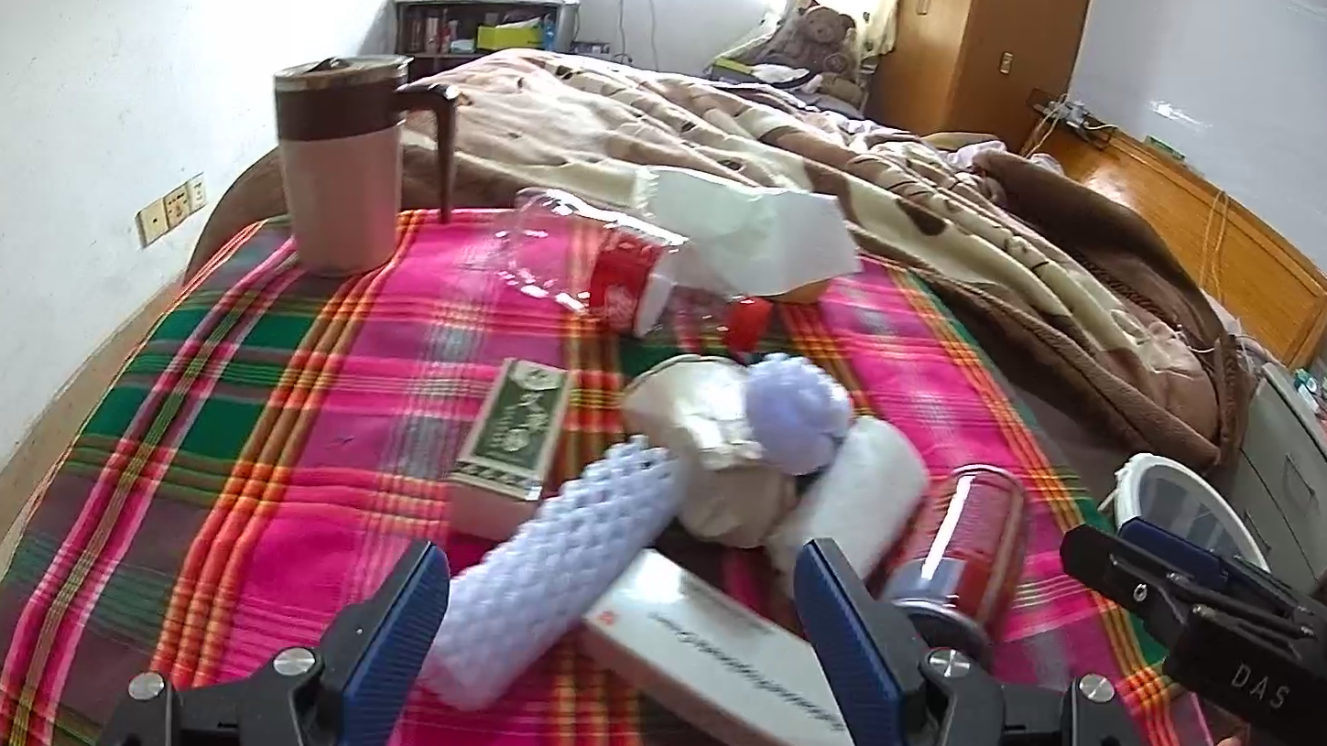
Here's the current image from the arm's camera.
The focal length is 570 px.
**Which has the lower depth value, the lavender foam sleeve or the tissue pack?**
The lavender foam sleeve

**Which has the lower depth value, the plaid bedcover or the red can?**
The red can

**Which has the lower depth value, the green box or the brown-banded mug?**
The green box

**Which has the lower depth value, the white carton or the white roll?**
The white carton

